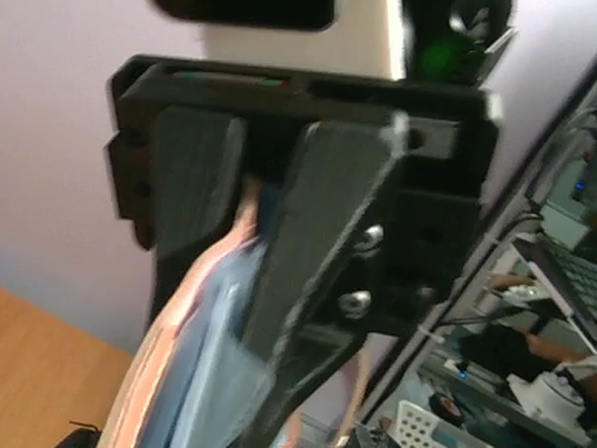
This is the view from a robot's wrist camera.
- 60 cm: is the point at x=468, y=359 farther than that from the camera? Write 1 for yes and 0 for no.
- 1
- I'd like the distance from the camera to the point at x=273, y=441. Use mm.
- 117 mm from the camera.
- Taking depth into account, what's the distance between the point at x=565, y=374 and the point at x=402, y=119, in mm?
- Roughly 1425 mm.
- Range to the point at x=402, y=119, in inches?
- Roughly 5.5 in from the viewpoint.
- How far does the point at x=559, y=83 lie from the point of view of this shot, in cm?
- It's roughly 76.4 cm from the lens.
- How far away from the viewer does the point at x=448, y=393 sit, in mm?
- Roughly 1285 mm from the viewpoint.
